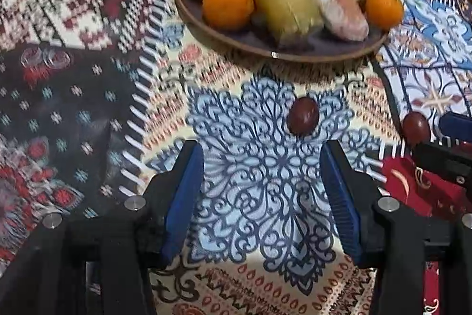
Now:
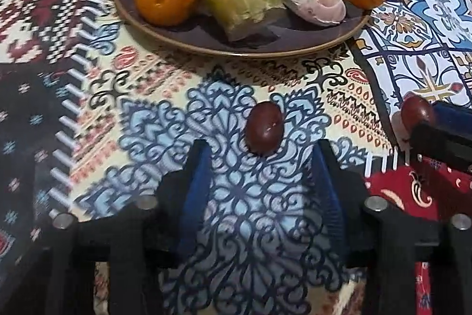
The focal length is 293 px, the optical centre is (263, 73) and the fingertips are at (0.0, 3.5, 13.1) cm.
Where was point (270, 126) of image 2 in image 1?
[309, 113]
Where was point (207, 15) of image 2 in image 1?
[260, 24]
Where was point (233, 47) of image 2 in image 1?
[280, 52]
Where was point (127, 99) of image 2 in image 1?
[193, 86]
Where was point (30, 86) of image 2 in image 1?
[103, 68]
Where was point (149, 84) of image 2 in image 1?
[211, 76]
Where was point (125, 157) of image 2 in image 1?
[191, 131]
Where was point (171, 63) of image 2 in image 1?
[228, 60]
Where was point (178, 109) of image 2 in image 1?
[234, 97]
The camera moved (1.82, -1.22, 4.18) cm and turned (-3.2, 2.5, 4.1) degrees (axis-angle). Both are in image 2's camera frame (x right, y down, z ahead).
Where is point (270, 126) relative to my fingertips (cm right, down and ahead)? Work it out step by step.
Same point in image 1: (309, 113)
Lens distortion: small
Corrected for the turn = (309, 113) rotated by (3.2, -2.5, -4.1) degrees = (298, 93)
Parallax in y = 93 − 126 = -33 px
Pixels from centre = 93 − 73 = 20 px
Depth = (focal length × move down − pixels from centre × move ahead) ÷ parallax = (293 × (-1.22) − 20 × 4.18) ÷ (-33) = (-357.46 − 83.6) ÷ (-33) = -441.06 ÷ (-33) = 13.4 cm
Right of the camera = (x − centre x) × depth ÷ focal length = (270 − 263) × 13.4 ÷ 293 = 0.3 cm
Down from the camera = (y − centre y) × depth ÷ focal length = (126 − 73) × 13.4 ÷ 293 = 2.4 cm
Offset = (right, down, depth) − fingertips = (0.3, 2.4, 13.4) − (0.0, 3.5, 13.1) = (0.3, -1.1, 0.3) cm
Between the fingers? maybe
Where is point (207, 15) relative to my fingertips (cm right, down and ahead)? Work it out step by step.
Same point in image 1: (260, 24)
Lens distortion: small
Corrected for the turn = (260, 24) rotated by (3.2, -2.5, -4.1) degrees = (243, 8)
Parallax in x = 243 − 207 = 36 px
Pixels from centre = 243 − 263 = -20 px
Depth = (focal length × move right − pixels from centre × move ahead) ÷ parallax = (293 × 1.82 − (-20) × 4.18) ÷ 36 = (533.26 − (-83.6)) ÷ 36 = 616.86 ÷ 36 = 17.1 cm
Right of the camera ≈ -3.4 cm
Down from the camera ≈ -3.5 cm
Offset = (right, down, depth) − fingertips = (-3.4, -3.5, 17.1) − (0.0, 3.5, 13.1) = (-3.4, -7.0, 4.0) cm
Between the fingers? no
